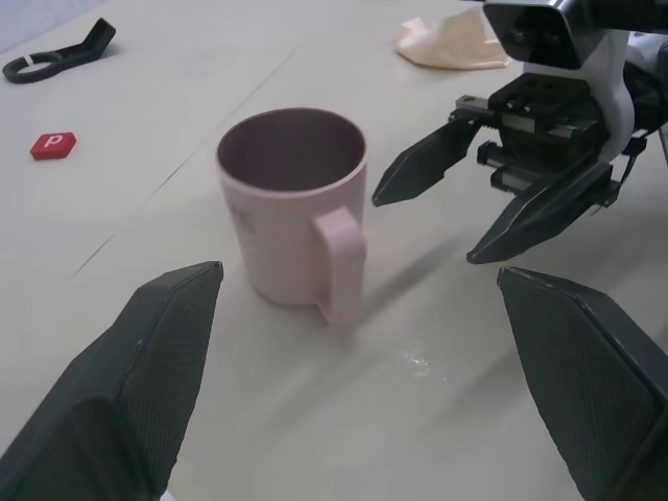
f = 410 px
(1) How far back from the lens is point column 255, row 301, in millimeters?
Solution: 267 millimeters
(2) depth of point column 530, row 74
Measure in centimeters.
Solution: 21.6 centimeters
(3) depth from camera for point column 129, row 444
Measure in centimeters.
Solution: 6.1 centimeters
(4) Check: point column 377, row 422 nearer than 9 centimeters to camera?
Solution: No
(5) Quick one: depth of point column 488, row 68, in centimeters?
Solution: 45.8 centimeters
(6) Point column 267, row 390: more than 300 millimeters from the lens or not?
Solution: No
